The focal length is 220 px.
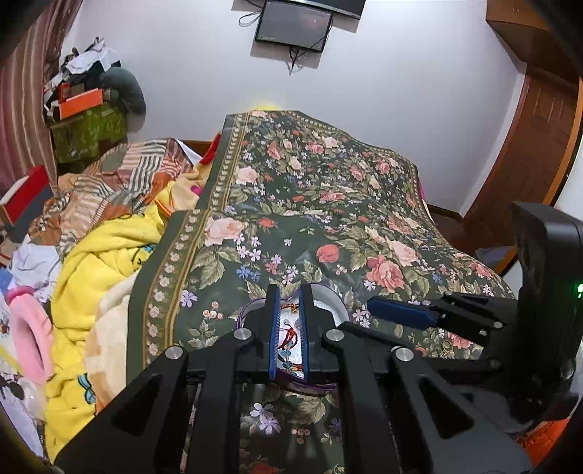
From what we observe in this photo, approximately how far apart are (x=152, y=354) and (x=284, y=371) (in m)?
0.12

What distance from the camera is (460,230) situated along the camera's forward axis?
1809mm

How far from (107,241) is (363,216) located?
17.40 inches

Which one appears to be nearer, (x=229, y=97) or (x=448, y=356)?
(x=448, y=356)

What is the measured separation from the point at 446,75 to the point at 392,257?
1732 millimetres

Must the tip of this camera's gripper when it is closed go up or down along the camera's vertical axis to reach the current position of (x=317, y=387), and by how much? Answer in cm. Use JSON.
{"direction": "down", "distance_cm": 8.1}

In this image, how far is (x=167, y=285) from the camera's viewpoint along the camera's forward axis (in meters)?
0.20

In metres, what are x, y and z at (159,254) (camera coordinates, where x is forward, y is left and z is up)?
(0.229, 0.156, -0.023)

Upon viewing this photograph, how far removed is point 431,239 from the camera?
55.1 centimetres

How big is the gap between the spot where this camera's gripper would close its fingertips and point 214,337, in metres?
0.09

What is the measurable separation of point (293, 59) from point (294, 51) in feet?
0.17

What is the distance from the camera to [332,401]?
15.3 cm

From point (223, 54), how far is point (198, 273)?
137.5cm

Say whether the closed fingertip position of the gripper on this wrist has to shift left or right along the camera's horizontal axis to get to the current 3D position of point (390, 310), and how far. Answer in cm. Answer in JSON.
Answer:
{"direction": "right", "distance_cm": 7.5}

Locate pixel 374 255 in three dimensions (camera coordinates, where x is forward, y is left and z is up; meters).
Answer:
(0.275, -0.105, -0.026)

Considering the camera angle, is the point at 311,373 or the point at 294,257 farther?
the point at 294,257

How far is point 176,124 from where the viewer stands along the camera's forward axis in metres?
1.22

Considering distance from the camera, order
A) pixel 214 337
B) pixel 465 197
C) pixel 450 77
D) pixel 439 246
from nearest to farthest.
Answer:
pixel 214 337 → pixel 439 246 → pixel 450 77 → pixel 465 197

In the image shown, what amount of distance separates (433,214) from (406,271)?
6.657ft

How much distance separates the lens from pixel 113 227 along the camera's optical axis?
0.27 meters

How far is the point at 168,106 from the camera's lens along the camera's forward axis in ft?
3.69

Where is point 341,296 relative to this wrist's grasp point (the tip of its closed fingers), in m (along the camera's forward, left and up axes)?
(0.103, -0.054, -0.032)

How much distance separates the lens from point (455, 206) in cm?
186.0

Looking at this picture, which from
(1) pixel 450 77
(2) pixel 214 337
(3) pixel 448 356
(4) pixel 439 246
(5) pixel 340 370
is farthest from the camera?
(1) pixel 450 77

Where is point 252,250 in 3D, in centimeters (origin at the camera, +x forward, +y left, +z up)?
(25.2, 4.5, -1.8)

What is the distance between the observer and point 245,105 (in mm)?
1214
